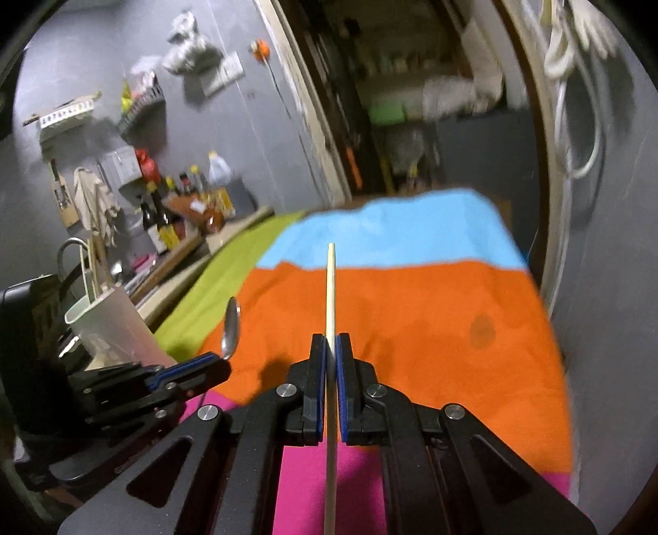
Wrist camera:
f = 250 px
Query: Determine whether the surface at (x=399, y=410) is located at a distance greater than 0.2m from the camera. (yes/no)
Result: No.
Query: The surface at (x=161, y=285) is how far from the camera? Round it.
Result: 0.52m.
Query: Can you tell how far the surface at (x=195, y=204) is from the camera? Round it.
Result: 0.75m.
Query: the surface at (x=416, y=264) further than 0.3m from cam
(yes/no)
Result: No.
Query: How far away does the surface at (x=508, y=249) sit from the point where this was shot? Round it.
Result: 0.23m.
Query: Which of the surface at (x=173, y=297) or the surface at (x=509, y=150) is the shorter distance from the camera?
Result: The surface at (x=173, y=297).
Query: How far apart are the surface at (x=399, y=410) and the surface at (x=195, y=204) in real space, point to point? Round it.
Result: 0.87m.
